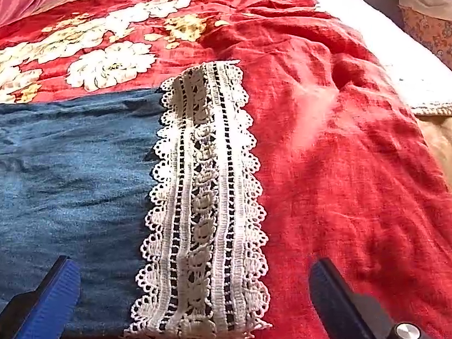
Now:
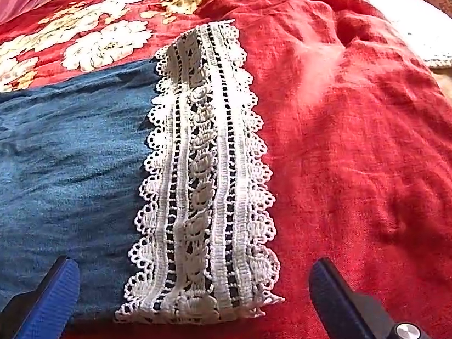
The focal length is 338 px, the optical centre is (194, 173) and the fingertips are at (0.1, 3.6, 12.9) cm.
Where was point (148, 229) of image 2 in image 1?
[153, 257]
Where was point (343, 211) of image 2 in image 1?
[326, 251]
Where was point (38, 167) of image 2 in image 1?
[46, 187]
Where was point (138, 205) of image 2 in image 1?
[144, 234]
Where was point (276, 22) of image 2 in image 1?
[277, 62]
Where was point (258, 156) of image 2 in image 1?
[254, 196]
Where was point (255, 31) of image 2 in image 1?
[257, 69]
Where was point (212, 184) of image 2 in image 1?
[213, 221]
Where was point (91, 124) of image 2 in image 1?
[98, 149]
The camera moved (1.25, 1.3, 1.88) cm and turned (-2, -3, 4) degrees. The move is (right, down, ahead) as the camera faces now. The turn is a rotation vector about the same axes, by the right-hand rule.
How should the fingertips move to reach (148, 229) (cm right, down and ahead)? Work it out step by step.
In image 1: (153, 257)
Lens distortion: small
Corrected for the turn = (153, 257) rotated by (2, 3, -4) degrees = (177, 246)
Parallax in x = 177 - 148 = 29 px
Pixels from centre = 177 - 194 = -17 px
Depth = (focal length × move right - pixels from centre × move ahead) / parallax = (338 × 1.25 - (-17) × 1.88) / 29 = (422.5 - (-31.96)) / 29 = 454.46 / 29 = 15.7 cm
Right of the camera = (x - centre x) × depth / focal length = (148 - 194) × 15.7 / 338 = -2.1 cm
Down from the camera = (y - centre y) × depth / focal length = (229 - 173) × 15.7 / 338 = 2.6 cm
From the fingertips = (right, down, depth) - fingertips = (-2.1, 2.6, 15.7) - (0.1, 3.6, 12.9) = (-2.2, -1.0, 2.8) cm
Between the fingers? no
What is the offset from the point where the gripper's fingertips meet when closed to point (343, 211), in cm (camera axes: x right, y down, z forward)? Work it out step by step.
In image 1: (326, 251)
Lens distortion: too large to triangulate
Depth ≈ 15.0 cm
Right of the camera ≈ 7.2 cm
Down from the camera ≈ 1.8 cm
From the fingertips = (right, down, depth) - fingertips = (7.2, 1.8, 15.0) - (0.1, 3.6, 12.9) = (7.1, -1.8, 2.1) cm
Between the fingers? no
